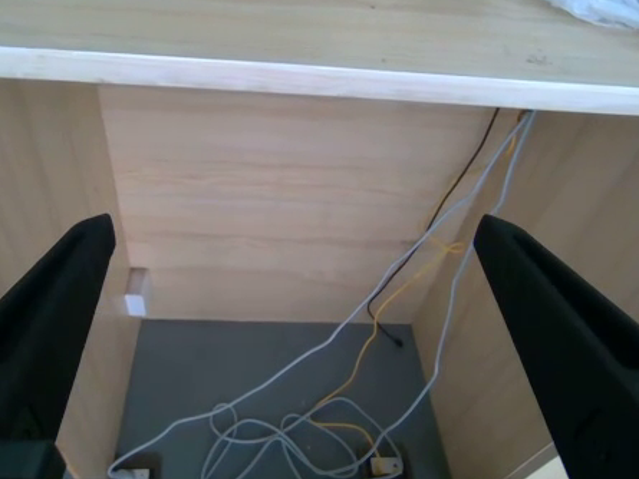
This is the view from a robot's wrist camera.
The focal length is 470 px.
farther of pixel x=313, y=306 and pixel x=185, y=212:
pixel x=313, y=306
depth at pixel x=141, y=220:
91.9 cm
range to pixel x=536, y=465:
82.1 cm
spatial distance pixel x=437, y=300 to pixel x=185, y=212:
62.7 cm
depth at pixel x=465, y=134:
88.7 cm
